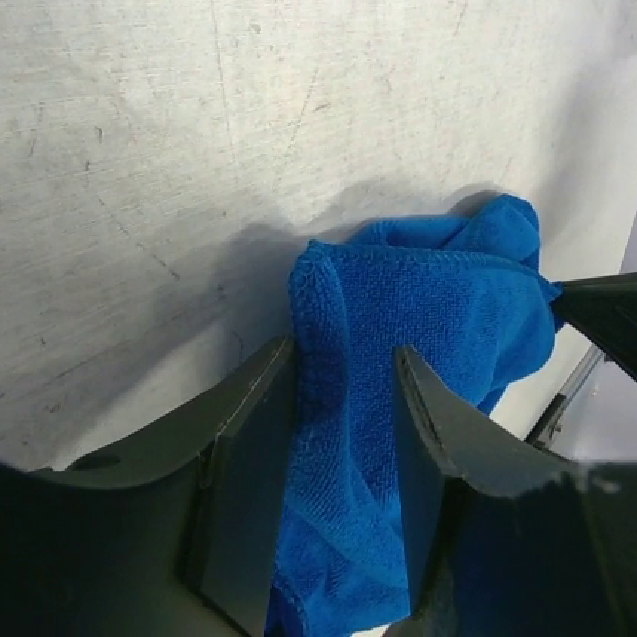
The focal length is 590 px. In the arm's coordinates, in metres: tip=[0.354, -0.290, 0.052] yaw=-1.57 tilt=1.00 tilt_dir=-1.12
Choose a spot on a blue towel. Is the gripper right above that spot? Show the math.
Blue towel: at (449, 287)
Going straight down, the gripper lands at: (315, 342)
Gap right in the image ≈ 0.054 m
Gap up in the image ≈ -0.004 m
Image right, in the arm's axes = (cos(yaw), sin(yaw)) = (cos(-1.57), sin(-1.57)) = (0.001, -1.000)
Image up, in the arm's axes = (-sin(yaw), cos(yaw)) = (1.000, 0.001)
Move = gap right × image right + gap up × image up = 0.054 × (0.001, -1.000) + (-0.004) × (1.000, 0.001) = (-0.004, -0.054) m
New position = tip + move = (0.354, -0.290) + (-0.004, -0.054) = (0.350, -0.344) m
Length of the move = √((-0.004)² + (-0.054)²) = 0.054 m
Lined up (within 0.02 m)? 0.054 ≥ 0.02, so no
